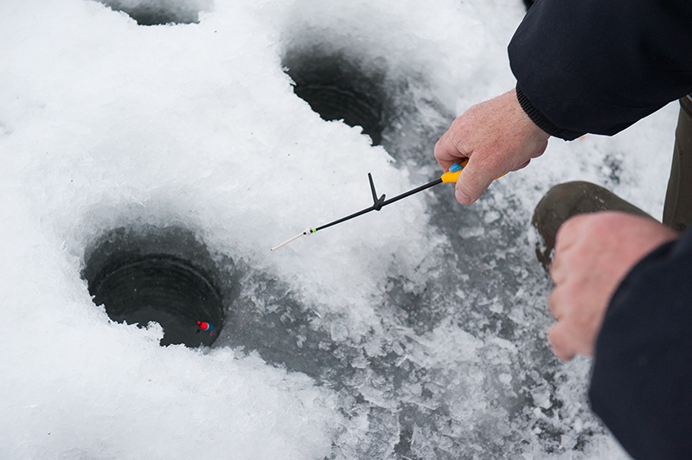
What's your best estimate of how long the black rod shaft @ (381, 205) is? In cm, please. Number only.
16.2

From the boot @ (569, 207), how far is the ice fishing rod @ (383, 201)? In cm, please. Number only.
28.6

